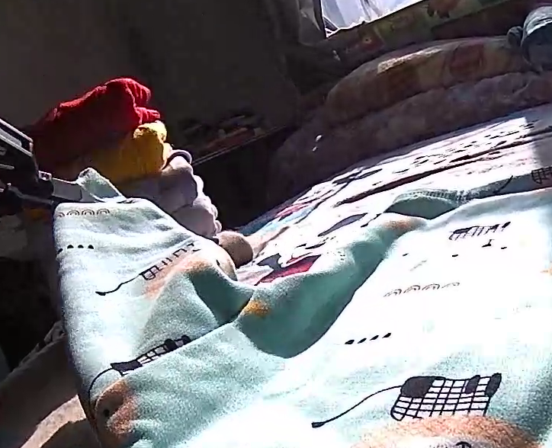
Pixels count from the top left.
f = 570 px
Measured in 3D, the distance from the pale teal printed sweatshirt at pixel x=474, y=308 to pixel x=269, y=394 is 9.5 centimetres.
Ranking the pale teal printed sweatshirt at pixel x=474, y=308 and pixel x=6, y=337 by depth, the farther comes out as pixel x=6, y=337.
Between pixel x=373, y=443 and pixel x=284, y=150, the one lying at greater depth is pixel x=284, y=150.
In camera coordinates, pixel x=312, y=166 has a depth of 159.8 centimetres.
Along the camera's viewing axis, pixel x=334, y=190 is 108.8 centimetres out.
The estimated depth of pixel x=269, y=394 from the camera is 23.1 centimetres.
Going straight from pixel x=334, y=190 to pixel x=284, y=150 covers 74.2 centimetres.
